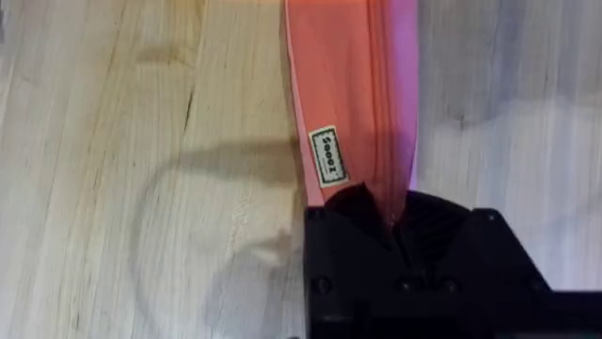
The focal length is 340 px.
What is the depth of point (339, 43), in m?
0.197
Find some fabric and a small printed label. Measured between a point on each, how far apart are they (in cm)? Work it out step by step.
Fabric: pixel (352, 36), depth ≈ 19.0 cm
Small printed label: pixel (323, 137), depth ≈ 20.8 cm
Gap in the image plane ≈ 5.6 cm
Depth gap = 20.8 − 19.0 = 1.8 cm
Total distance = √(gap in the image plane² + depth gap²) = √(5.6² + 1.8²) = 5.9 cm
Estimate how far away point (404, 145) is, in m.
0.178
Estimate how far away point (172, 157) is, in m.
0.259
